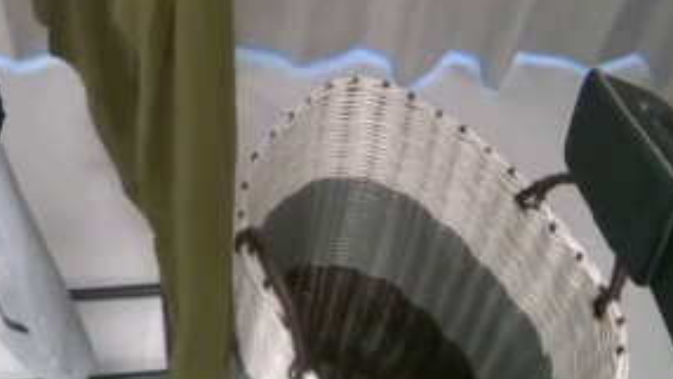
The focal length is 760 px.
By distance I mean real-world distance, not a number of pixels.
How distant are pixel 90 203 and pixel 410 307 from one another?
560 millimetres

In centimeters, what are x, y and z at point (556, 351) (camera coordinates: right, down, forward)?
(22.6, 16.8, 85.9)

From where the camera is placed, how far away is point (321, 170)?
0.972 m

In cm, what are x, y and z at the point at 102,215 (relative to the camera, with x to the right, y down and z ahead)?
(-39.6, 4.3, 125.1)

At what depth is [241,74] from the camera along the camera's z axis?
60.85 inches

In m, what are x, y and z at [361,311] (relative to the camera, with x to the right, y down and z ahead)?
(0.029, 0.170, 1.119)

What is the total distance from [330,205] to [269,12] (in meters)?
0.604

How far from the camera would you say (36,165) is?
1293 mm

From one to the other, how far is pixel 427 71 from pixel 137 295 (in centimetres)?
80.6

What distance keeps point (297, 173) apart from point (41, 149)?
0.626 metres

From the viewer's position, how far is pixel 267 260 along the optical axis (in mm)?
690

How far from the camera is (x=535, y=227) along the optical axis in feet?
2.749

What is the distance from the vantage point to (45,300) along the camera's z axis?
27.01 inches

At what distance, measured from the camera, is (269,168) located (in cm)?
83.8

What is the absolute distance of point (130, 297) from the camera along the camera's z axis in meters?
1.167

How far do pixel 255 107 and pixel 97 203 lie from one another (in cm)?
38.6

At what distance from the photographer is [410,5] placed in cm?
150.3

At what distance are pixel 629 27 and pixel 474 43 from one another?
33.2cm
